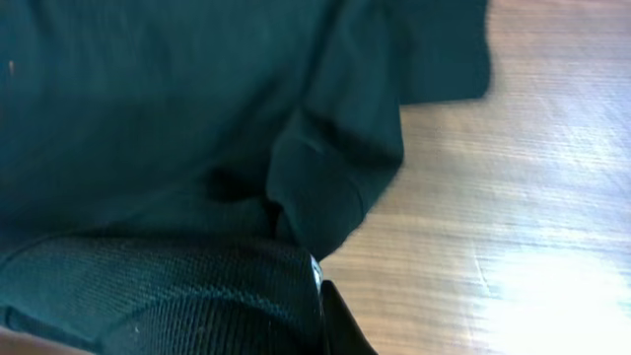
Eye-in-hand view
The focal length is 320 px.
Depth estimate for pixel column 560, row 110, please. It's about 0.171 meters away.
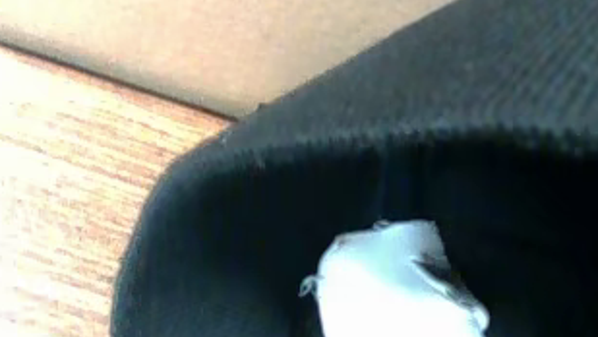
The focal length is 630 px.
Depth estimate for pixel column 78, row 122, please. It's about 0.262 meters away.
